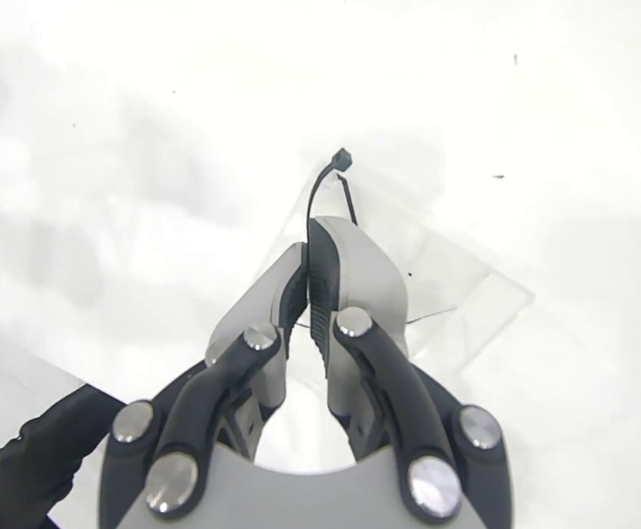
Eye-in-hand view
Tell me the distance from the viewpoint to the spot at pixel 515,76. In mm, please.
137
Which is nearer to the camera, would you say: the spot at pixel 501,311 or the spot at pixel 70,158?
spot at pixel 501,311
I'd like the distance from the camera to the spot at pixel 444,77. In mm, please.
144
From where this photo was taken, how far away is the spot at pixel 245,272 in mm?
200
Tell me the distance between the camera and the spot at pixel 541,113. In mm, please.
139
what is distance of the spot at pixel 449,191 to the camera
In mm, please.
157
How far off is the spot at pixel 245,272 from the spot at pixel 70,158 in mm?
141
